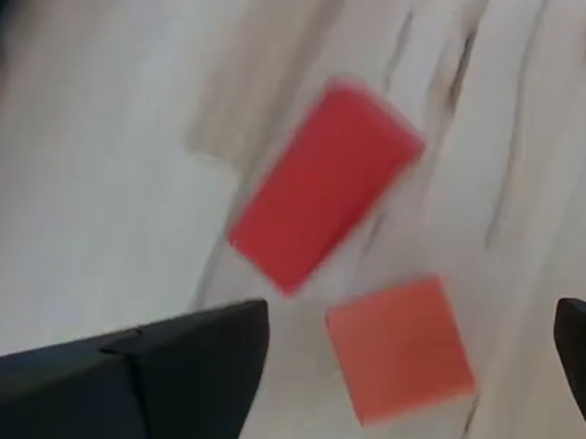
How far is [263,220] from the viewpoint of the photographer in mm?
148

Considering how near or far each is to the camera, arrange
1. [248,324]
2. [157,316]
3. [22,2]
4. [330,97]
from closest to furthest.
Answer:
[248,324], [330,97], [157,316], [22,2]

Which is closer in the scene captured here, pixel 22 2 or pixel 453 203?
pixel 453 203

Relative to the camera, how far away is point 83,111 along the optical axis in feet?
0.561

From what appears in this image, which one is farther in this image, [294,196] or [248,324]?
[294,196]

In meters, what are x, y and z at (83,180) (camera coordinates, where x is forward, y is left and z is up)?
(0.168, 0.067, 0.013)

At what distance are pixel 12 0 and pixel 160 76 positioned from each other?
0.058 meters

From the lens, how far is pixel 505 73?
0.143 m

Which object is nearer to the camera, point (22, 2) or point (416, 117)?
point (416, 117)

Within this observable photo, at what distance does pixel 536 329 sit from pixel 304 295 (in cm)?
7.1

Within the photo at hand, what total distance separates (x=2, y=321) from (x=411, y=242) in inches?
5.26

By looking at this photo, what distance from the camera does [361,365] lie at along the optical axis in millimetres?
114

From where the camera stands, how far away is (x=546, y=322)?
0.132 metres

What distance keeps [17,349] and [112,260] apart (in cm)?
4.2

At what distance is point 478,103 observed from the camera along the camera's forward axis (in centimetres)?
14.4

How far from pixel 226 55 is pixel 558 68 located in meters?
0.106

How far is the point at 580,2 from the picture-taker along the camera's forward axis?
0.140 metres

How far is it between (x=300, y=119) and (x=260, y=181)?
0.023 metres

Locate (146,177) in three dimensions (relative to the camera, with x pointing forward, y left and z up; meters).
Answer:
(0.164, 0.046, 0.013)

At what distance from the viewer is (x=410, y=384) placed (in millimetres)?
109

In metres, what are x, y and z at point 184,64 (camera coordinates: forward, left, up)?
(0.165, 0.034, 0.050)

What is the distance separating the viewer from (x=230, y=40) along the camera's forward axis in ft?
0.535

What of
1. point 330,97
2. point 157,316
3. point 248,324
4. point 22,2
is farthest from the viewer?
point 22,2
